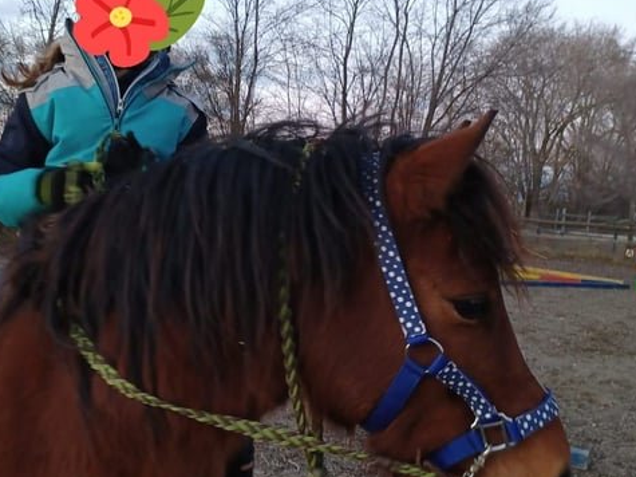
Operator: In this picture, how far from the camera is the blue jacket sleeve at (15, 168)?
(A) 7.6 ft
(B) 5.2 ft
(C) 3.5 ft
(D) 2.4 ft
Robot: (B) 5.2 ft
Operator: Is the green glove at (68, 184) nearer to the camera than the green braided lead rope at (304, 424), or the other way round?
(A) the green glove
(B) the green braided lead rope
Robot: (B) the green braided lead rope
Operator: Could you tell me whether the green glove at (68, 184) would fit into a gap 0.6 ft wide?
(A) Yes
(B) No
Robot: (A) Yes
